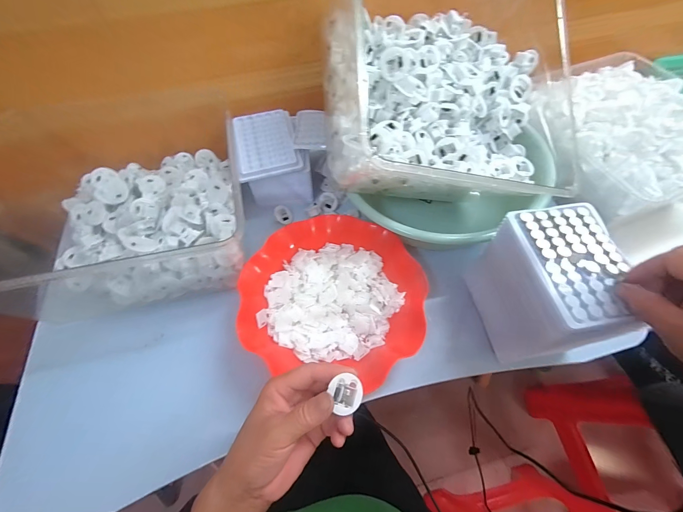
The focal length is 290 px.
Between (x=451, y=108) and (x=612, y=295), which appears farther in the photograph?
(x=451, y=108)

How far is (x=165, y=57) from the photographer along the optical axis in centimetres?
45.5

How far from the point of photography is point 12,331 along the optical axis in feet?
1.93

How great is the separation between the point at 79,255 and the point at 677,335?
2.051ft

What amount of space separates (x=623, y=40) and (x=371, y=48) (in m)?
1.65

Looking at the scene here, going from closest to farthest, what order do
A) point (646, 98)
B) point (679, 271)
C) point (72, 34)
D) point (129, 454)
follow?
point (679, 271) < point (129, 454) < point (72, 34) < point (646, 98)

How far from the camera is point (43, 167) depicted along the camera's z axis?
52.1 centimetres

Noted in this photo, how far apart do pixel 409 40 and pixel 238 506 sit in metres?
0.53

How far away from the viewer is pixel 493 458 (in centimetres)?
86.5

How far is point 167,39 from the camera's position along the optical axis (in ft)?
1.43

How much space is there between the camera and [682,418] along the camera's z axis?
8.49 inches

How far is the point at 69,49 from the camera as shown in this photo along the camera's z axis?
388 mm

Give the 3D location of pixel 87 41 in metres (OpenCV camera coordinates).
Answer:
(-0.339, -0.287, 0.391)

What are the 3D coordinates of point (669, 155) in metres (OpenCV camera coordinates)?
(0.509, -0.156, 0.454)

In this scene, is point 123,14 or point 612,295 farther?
point 123,14

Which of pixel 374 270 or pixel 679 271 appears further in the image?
pixel 374 270

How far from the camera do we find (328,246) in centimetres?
42.5

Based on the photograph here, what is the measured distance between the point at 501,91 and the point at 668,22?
61.04 inches

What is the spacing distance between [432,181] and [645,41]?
1718 millimetres

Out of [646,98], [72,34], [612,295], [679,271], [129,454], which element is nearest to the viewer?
[679,271]

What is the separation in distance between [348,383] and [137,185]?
15.99 inches

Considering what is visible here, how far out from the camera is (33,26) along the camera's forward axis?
13.71 inches

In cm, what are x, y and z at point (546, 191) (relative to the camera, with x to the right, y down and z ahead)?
(25.7, -8.1, 36.6)
